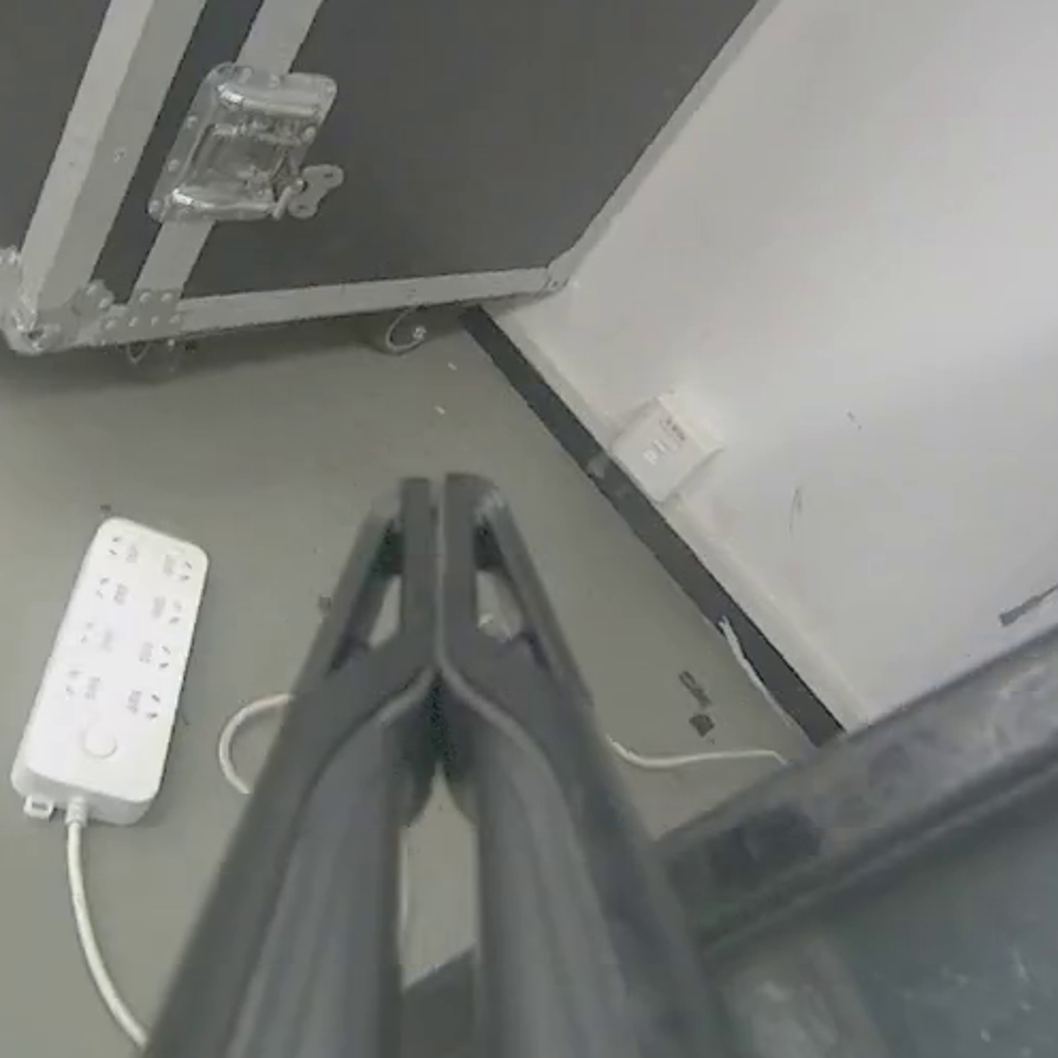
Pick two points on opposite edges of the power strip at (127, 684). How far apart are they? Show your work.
Actual size ≈ 9.7 cm
Endpoints: (50, 658), (177, 702)
Size in the image = √((177 − 50)² + (702 − 658)²) = 134 px
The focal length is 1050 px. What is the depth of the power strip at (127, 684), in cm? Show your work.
Distance from the camera = focal length × actual size / size in the image = 1050 × 9.7 / 134 = 76.0 cm
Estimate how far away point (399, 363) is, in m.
1.336
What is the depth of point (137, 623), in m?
0.819
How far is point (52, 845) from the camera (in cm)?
69.1
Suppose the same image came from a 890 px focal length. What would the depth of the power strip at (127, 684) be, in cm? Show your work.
Distance from the camera = focal length × actual size / size in the image = 890 × 9.7 / 134 = 64.4 cm
